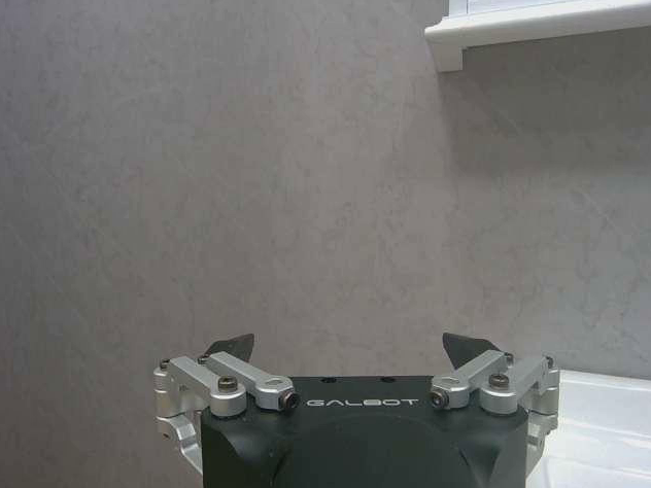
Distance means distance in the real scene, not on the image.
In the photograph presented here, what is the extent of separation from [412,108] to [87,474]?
3.143 feet

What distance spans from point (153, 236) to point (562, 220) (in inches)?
24.25

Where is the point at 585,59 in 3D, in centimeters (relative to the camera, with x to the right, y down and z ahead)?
(29.2, -20.8, 44.4)

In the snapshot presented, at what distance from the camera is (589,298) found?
18.78 inches

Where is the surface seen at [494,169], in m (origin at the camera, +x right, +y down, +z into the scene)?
(0.210, -0.093, 0.495)

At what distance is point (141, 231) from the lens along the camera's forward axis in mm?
694

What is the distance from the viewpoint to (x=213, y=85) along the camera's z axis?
61.1 centimetres

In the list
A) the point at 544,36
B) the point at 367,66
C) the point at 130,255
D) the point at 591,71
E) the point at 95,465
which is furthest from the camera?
the point at 95,465

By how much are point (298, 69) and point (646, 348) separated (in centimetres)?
56.7

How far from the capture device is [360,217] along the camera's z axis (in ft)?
1.86

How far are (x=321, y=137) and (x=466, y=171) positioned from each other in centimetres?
20.2

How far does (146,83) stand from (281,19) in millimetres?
249

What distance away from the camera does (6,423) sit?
89.2cm

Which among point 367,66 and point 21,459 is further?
point 21,459

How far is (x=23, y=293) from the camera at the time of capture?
0.81 meters

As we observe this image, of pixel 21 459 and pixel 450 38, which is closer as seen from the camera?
pixel 450 38

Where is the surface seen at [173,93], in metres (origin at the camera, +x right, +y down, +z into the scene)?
(-0.240, -0.239, 0.635)

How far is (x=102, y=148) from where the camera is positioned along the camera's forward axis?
2.274 ft

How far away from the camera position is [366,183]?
1.824 feet

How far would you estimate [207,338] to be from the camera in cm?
68.7

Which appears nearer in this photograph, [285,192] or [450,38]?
[450,38]

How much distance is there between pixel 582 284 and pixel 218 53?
1.938 feet

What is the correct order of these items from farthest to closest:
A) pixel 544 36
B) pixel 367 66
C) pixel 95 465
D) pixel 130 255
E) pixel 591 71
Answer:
pixel 95 465 > pixel 130 255 > pixel 367 66 > pixel 591 71 > pixel 544 36
